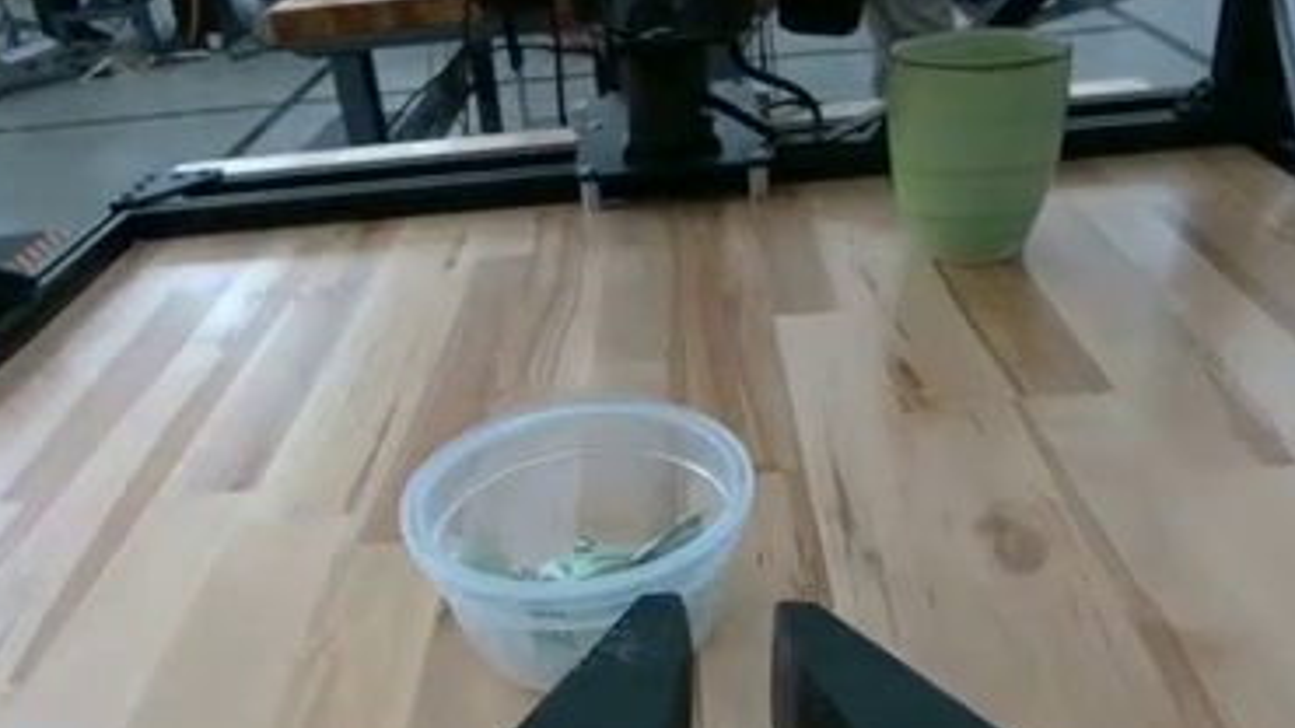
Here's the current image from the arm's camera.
What's the opaque green cup @ x=974, y=82's width (centimetres)? Tell me briefly. Answer: Around 8.2 centimetres, I'd say.
Along its longest axis, how long is the opaque green cup @ x=974, y=82 (centimetres)? Tell me briefly. Answer: About 11.7 centimetres, I think.
